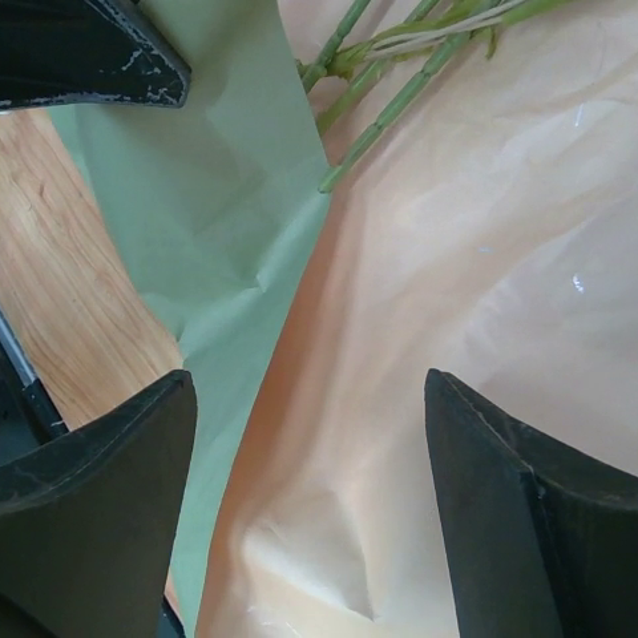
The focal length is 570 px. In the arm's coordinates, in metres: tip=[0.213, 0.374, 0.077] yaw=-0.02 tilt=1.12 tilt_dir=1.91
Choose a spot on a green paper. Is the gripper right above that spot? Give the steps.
Green paper: pixel (202, 173)
Where the gripper would land: (399, 384)
Gap right in the picture ≈ -0.050 m
Gap up in the picture ≈ 0.074 m
Picture right, in the arm's axes = (cos(yaw), sin(yaw)) = (cos(-0.02), sin(-0.02)) = (1.000, -0.020)
Picture up, in the arm's axes = (-sin(yaw), cos(yaw)) = (0.020, 1.000)
Move = gap right * picture right + gap up * picture up = -0.050 * (1.000, -0.020) + 0.074 * (0.020, 1.000) = (-0.049, 0.075) m
Goal = tip + move = (0.213, 0.374) + (-0.049, 0.075) = (0.164, 0.449) m
Distance to move = sqrt((-0.049)^2 + 0.075^2) = 0.090 m
Lined up (within 0.02 m)? 0.090 >= 0.02, so no
